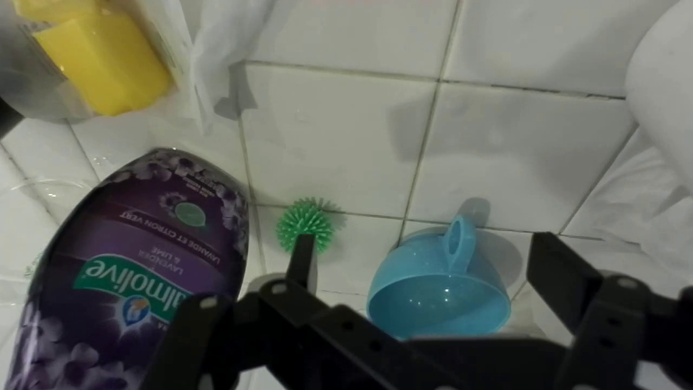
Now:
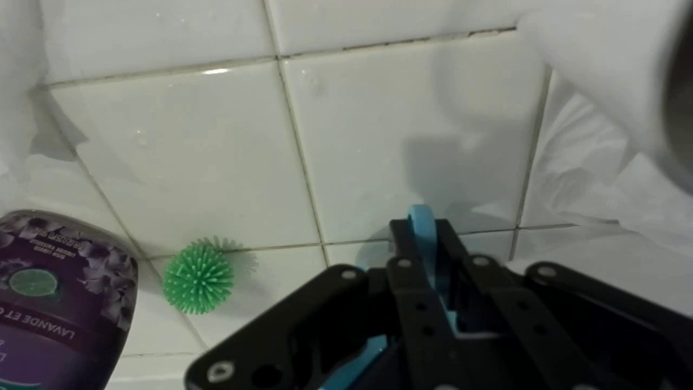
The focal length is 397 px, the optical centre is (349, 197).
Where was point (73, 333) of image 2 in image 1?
[219, 260]
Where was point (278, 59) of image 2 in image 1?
[439, 82]
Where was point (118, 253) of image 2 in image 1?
[240, 198]
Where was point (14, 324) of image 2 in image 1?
[184, 246]
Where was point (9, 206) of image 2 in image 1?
[159, 143]
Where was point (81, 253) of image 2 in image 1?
[218, 194]
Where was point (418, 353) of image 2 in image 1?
on the gripper
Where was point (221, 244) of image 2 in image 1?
[323, 204]
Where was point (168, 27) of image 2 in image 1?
[367, 42]
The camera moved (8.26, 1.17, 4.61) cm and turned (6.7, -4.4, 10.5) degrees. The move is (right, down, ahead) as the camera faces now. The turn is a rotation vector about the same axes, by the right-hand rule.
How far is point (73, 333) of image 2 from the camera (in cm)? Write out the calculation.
In image 1: (219, 260)
Lens distortion: small
Without the rotation = (219, 260) rotated by (-6.7, 4.4, -10.5) degrees = (267, 327)
Disparity in x = 267 − 73 = 194 px
Pixels from centre = 267 − 349 = -82 px
Depth = (focal length × move right − pixels from centre × move ahead) ÷ disparity = (397 × 8.26 − (-82) × 4.61) ÷ 194 = (3279.22 − (-378.02)) ÷ 194 = 3657.24 ÷ 194 = 18.9 cm
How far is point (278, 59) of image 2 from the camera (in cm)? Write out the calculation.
In image 1: (439, 82)
Lens distortion: small
Without the rotation = (439, 82) rotated by (-6.7, 4.4, -10.5) degrees = (450, 112)
Disparity in x = 450 − 278 = 172 px
Pixels from centre = 450 − 349 = 101 px
Depth = (focal length × move right − pixels from centre × move ahead) ÷ disparity = (397 × 8.26 − 101 × 4.61) ÷ 172 = (3279.22 − 465.61) ÷ 172 = 2813.61 ÷ 172 = 16.4 cm
